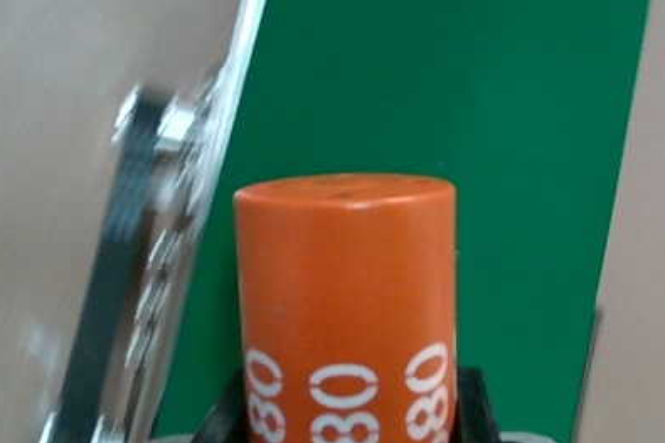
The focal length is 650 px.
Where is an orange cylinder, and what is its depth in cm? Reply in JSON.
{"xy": [347, 253], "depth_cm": 11.1}
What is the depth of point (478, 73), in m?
0.227
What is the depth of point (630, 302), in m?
0.350
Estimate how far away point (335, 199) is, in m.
0.112
